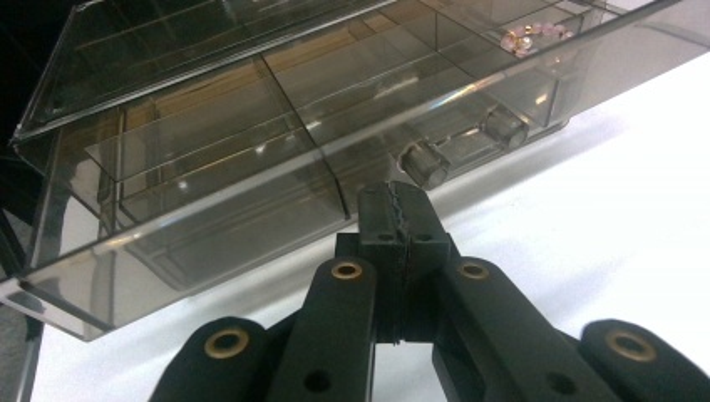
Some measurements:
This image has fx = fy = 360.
Prompt: Who is nearer to the camera, the point at (x=476, y=307) or the point at (x=250, y=285)?
Response: the point at (x=476, y=307)

Prompt: Is the point at (x=387, y=253) at less than 17cm from the camera? Return a boolean.
Response: true

Prompt: I want to know how far the point at (x=593, y=17) is from the camera. No need to be exact.
Response: 16cm

Prompt: If you measured from the camera, would the point at (x=610, y=386) or the point at (x=588, y=211) be closer?
Response: the point at (x=610, y=386)

